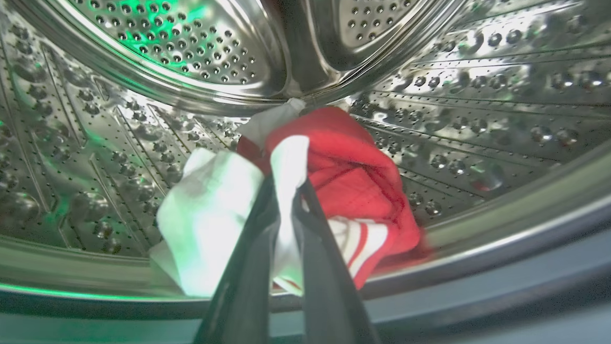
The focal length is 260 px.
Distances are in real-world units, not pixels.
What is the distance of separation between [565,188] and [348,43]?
0.292 metres

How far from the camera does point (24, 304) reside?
0.321 ft

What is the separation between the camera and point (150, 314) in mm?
128

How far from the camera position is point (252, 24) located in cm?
30.9

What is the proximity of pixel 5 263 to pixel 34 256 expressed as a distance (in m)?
0.011

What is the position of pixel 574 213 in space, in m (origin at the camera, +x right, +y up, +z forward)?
(0.120, -0.019, 0.118)

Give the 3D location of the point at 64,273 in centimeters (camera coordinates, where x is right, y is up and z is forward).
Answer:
(-11.3, -4.8, 11.4)

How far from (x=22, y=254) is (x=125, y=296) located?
1.89 inches

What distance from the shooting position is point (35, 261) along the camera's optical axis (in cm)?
10.8

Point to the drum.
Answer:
(113,155)

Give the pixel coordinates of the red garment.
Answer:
[358, 172]

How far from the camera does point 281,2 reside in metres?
0.298

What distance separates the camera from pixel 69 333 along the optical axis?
104mm

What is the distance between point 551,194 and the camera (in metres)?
0.131

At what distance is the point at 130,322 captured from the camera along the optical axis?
0.122 m

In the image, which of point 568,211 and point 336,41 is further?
point 336,41

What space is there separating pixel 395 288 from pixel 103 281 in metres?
0.151

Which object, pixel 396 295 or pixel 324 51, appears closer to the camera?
pixel 396 295

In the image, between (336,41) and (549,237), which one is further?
(336,41)
